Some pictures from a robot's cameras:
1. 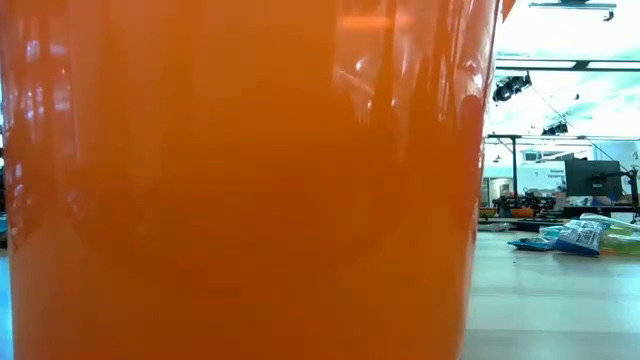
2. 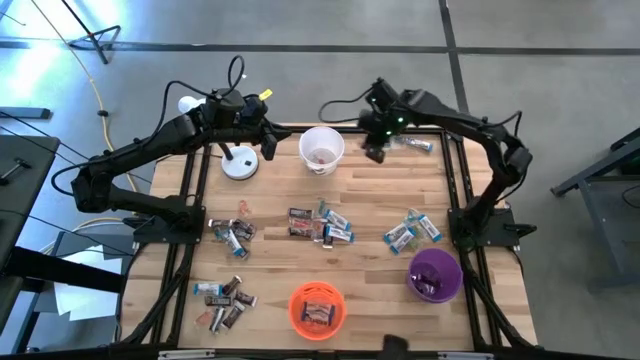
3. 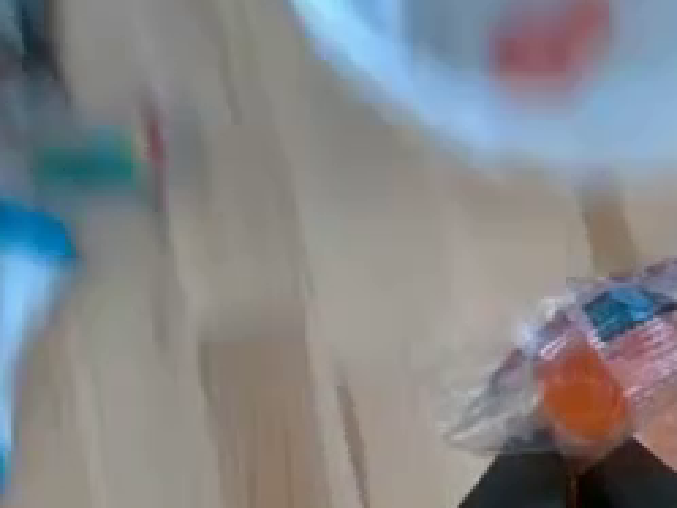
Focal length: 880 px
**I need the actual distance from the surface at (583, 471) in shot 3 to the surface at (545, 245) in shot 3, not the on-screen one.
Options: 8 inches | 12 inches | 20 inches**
8 inches

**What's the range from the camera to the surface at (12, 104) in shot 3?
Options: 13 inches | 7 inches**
13 inches

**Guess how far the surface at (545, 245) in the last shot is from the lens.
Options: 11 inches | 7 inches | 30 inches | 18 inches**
11 inches

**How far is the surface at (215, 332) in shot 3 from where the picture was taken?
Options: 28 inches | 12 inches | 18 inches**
12 inches

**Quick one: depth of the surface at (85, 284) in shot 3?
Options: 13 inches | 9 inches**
13 inches

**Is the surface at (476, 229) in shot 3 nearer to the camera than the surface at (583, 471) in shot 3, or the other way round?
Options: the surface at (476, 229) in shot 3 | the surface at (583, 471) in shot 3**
the surface at (583, 471) in shot 3

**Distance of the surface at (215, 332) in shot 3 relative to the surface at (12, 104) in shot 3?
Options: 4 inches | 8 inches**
4 inches

